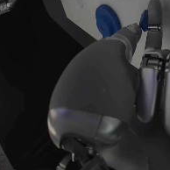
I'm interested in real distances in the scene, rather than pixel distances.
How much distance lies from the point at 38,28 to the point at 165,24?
1374 millimetres

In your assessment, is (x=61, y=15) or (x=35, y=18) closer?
(x=61, y=15)

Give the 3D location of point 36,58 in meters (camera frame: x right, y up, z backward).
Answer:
(-0.570, 0.209, -1.376)

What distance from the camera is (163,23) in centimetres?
11.5

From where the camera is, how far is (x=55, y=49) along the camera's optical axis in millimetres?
1401

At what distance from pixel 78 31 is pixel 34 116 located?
1.188m

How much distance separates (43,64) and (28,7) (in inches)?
20.61

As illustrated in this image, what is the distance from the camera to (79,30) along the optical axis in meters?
0.385

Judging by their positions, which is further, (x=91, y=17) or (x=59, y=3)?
(x=59, y=3)

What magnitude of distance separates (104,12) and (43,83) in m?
1.344

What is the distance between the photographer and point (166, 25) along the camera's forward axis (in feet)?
0.370

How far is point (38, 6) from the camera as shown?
1174 millimetres

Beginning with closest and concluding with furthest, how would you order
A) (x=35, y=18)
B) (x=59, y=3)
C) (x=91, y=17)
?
(x=91, y=17) < (x=59, y=3) < (x=35, y=18)

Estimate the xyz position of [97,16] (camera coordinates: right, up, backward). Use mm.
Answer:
(19, 101, -206)

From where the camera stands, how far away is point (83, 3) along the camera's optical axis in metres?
0.252

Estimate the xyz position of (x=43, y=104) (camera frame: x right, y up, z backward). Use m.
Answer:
(-0.469, -0.189, -1.382)

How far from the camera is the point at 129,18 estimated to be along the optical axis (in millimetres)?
163

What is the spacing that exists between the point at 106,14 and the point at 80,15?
139 mm

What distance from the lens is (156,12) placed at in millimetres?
95

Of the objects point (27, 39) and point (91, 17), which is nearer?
point (91, 17)

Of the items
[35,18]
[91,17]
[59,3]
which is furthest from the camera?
[35,18]

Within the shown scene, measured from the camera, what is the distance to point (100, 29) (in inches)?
8.77

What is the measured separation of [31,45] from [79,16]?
1.164 metres
